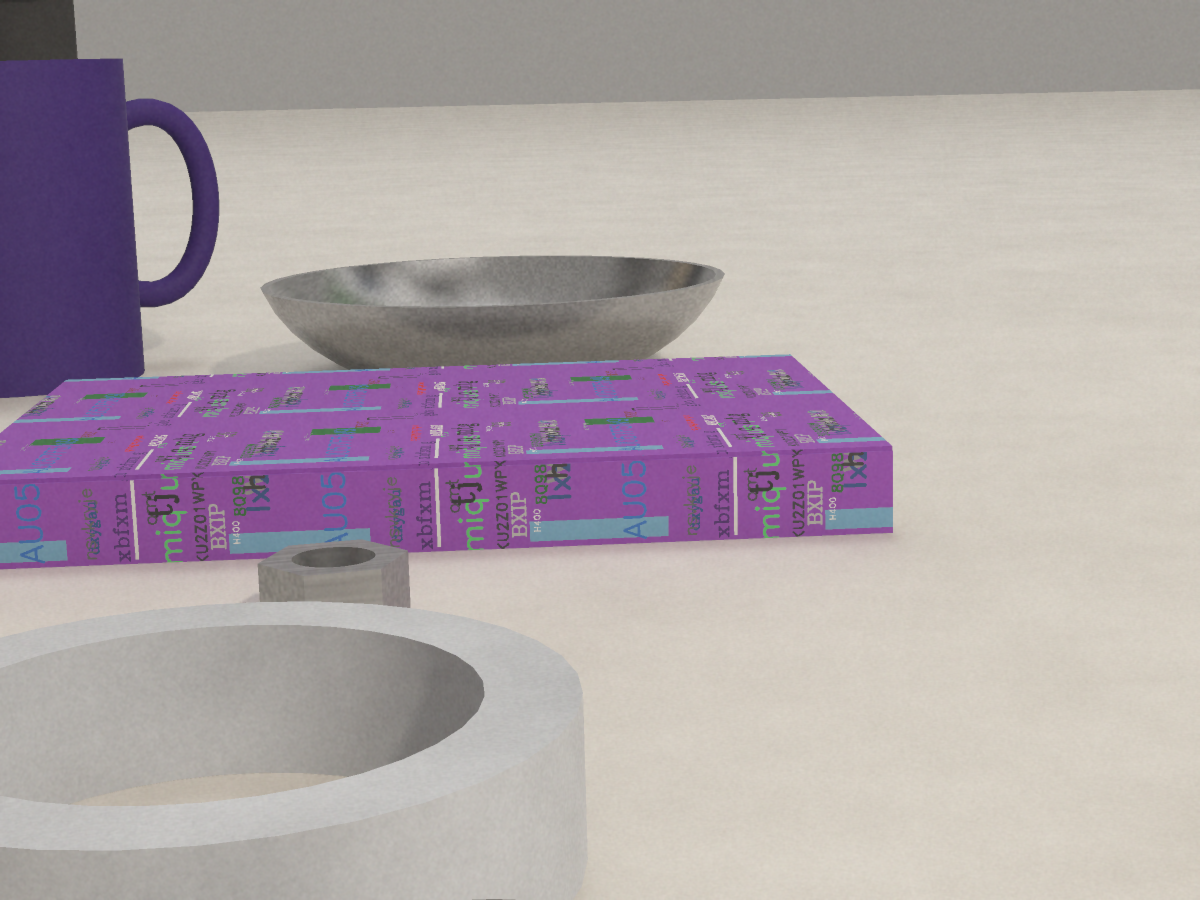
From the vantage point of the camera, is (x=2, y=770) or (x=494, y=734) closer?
(x=494, y=734)

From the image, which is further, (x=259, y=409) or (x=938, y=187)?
(x=938, y=187)

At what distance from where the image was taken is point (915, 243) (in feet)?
3.731

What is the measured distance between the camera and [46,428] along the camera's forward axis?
50.5cm

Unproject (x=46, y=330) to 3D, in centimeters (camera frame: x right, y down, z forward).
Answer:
(-18.9, -4.1, 68.0)

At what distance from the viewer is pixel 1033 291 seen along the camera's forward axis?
900 mm

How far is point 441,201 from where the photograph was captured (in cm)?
157.9

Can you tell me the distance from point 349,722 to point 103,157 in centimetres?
42.9

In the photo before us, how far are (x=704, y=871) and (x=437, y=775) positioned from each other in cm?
4.8

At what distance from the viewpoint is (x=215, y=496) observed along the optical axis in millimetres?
445

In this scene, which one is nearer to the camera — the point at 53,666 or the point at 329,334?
the point at 53,666

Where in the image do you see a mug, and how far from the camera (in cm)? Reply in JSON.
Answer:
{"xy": [82, 223], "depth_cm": 68.4}

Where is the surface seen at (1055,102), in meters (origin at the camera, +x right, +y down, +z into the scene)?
(0.885, -0.675, 3.880)

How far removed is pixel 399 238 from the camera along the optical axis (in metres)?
1.257

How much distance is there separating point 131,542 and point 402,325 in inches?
7.39

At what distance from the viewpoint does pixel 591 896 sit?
0.263 meters

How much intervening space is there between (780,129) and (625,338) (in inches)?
90.36

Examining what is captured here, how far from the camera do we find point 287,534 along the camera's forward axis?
0.448 metres
